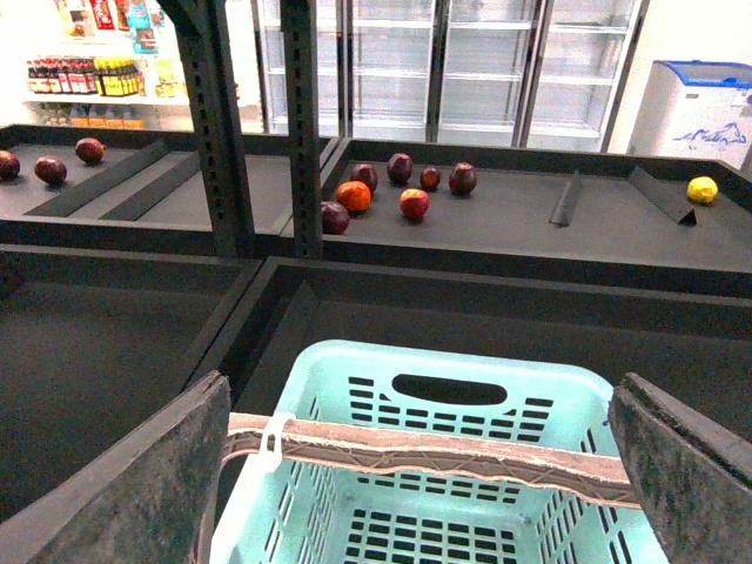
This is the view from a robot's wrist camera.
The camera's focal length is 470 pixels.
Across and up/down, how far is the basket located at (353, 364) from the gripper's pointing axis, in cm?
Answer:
3.1 centimeters to the left; 22.3 centimeters down.
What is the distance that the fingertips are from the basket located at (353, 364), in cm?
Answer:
35.9 centimeters.
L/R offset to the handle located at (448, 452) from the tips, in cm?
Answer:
2.3 centimeters to the right.
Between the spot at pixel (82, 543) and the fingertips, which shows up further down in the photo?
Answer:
The spot at pixel (82, 543).
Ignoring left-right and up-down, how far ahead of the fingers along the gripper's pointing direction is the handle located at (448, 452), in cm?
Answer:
6.5 centimeters.
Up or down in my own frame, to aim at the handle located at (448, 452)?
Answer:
Down.
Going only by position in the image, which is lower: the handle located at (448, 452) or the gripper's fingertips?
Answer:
The handle located at (448, 452).
